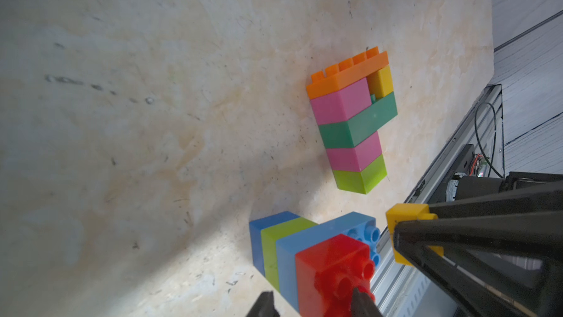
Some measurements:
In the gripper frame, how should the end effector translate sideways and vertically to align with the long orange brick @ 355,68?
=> 0.032 metres right / 0.086 metres up.
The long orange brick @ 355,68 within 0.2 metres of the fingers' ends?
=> Yes.
